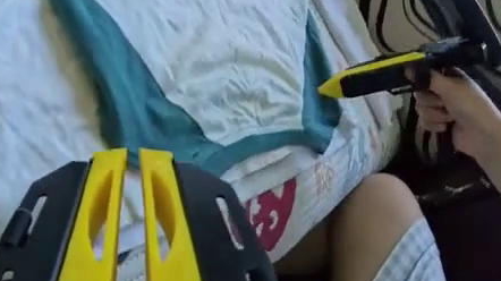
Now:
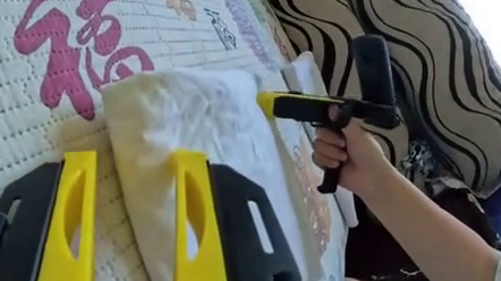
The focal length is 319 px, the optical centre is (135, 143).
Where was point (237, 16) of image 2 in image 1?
out of view
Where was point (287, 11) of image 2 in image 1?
out of view
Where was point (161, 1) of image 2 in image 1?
out of view
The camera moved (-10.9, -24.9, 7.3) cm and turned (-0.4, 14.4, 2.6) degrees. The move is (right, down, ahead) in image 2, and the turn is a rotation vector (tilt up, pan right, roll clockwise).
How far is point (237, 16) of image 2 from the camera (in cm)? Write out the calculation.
Match in image 1: out of view, so can't triangulate
Estimated depth ≈ 52.3 cm
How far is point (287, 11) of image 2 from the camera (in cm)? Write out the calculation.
Match in image 1: out of view, so can't triangulate
Estimated depth ≈ 87.3 cm
